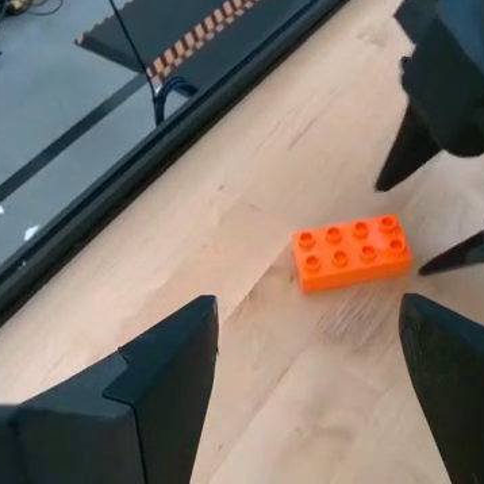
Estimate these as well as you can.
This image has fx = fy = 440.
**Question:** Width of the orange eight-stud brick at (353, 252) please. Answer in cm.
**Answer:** Looks like 3.7 centimetres.

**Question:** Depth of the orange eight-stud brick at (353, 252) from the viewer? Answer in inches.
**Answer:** 9.9 inches, roughly.

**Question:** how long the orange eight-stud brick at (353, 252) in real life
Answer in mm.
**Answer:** Probably 63 millimetres.

